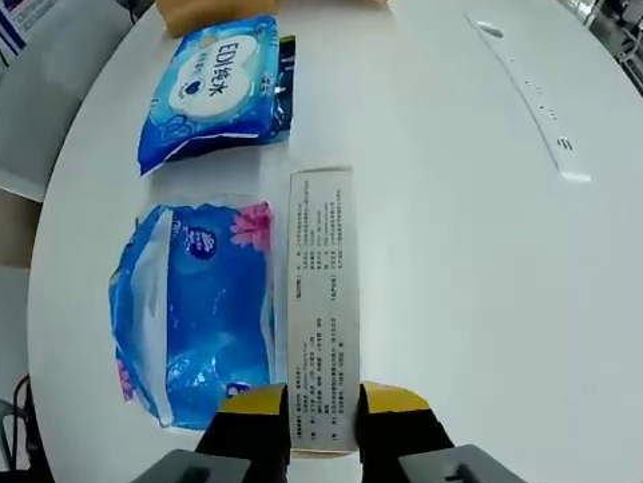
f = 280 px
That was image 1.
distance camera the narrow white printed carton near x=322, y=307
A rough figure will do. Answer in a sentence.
The range from the camera to the narrow white printed carton near x=322, y=307 is 102 mm.

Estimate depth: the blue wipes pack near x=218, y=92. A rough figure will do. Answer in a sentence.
The camera sees the blue wipes pack near x=218, y=92 at a depth of 185 mm.

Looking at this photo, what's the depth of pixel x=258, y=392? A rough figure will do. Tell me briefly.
The depth at pixel x=258, y=392 is 91 mm.

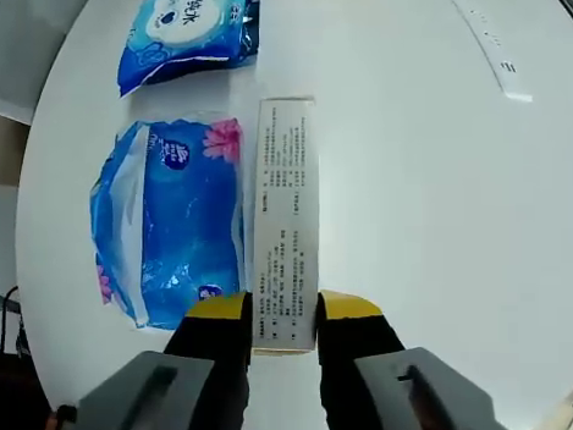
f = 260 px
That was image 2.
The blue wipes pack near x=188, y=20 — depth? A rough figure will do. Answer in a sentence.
From where the picture was taken, the blue wipes pack near x=188, y=20 is about 156 mm away.

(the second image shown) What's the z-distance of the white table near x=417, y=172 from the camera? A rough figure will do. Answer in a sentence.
The z-distance from the camera to the white table near x=417, y=172 is 168 mm.

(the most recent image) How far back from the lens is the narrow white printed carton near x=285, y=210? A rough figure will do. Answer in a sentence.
The photo places the narrow white printed carton near x=285, y=210 at a depth of 103 mm.

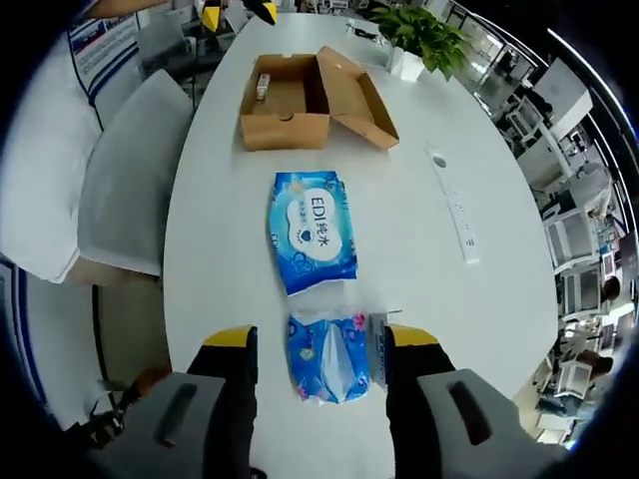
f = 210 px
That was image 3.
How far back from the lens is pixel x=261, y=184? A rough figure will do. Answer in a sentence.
The estimated depth of pixel x=261, y=184 from the camera is 355 mm.

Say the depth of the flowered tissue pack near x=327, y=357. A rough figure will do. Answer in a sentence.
The flowered tissue pack near x=327, y=357 appears at a camera distance of 227 mm.

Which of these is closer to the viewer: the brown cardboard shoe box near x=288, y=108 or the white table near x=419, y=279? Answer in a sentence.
Comparing the brown cardboard shoe box near x=288, y=108 with the white table near x=419, y=279, the nearer to the camera is the white table.

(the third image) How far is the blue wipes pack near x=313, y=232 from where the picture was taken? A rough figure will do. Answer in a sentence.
The distance from the camera to the blue wipes pack near x=313, y=232 is 299 mm.

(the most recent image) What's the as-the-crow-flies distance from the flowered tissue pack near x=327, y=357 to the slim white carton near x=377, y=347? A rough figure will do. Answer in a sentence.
The distance separating the flowered tissue pack near x=327, y=357 and the slim white carton near x=377, y=347 is roughly 73 mm.

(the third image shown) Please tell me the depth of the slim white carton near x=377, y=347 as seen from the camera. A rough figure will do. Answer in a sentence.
The slim white carton near x=377, y=347 has a depth from the camera of 251 mm.

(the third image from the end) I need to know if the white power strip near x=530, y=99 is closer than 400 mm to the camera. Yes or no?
Yes

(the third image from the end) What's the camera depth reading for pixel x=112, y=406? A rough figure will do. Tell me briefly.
The distance from the camera to pixel x=112, y=406 is 151 mm.

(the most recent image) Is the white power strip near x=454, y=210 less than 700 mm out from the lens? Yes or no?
Yes

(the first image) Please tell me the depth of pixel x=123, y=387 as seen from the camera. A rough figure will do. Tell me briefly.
Looking through the camera, pixel x=123, y=387 is about 127 mm away.

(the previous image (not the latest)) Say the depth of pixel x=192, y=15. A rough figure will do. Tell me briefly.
Pixel x=192, y=15 appears at a camera distance of 156 mm.

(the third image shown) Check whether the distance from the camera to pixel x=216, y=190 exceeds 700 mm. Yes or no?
No

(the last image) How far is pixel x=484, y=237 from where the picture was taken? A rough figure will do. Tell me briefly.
Along the camera's viewing axis, pixel x=484, y=237 is 395 mm out.

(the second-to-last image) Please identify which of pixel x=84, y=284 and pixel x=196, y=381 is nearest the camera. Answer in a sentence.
Looking at pixel x=84, y=284 and pixel x=196, y=381, what sits nearer the lens is pixel x=196, y=381.

